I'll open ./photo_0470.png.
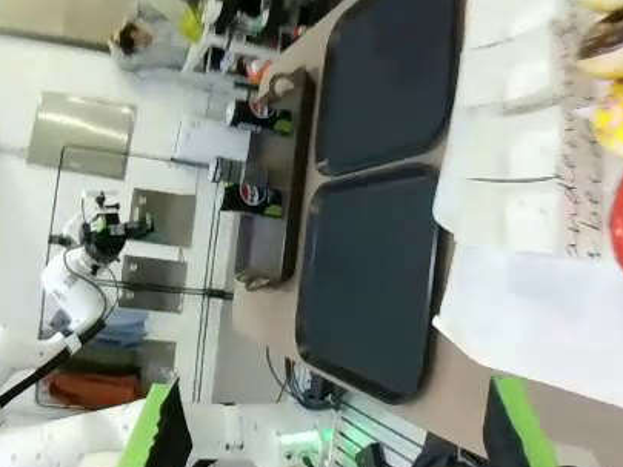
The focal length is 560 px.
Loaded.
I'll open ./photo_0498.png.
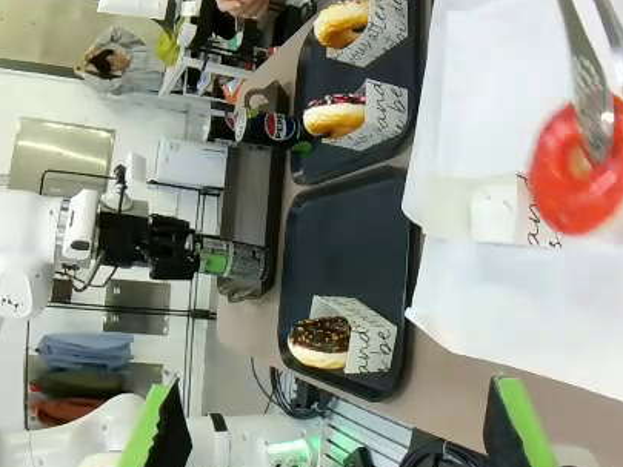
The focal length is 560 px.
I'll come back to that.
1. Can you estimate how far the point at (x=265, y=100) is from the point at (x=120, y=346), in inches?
Roughly 99.6 in in a straight line.
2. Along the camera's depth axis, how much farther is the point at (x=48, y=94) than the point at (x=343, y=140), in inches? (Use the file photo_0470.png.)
About 90.4 in.
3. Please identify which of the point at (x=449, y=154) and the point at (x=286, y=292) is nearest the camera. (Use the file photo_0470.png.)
Pretty sure it's the point at (x=449, y=154).
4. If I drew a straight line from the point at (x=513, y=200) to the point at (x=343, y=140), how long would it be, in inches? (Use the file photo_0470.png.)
The distance is about 13.2 in.
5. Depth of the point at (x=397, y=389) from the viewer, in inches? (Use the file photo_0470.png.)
21.7 in.
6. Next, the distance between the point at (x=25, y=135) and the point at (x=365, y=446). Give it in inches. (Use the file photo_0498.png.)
~113.1 in
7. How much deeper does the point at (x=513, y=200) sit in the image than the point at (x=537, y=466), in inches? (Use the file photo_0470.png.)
The point at (x=513, y=200) is 10.9 in farther back.
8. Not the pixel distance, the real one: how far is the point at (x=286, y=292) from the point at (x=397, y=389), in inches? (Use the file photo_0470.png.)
Best guess: 11.7 in.
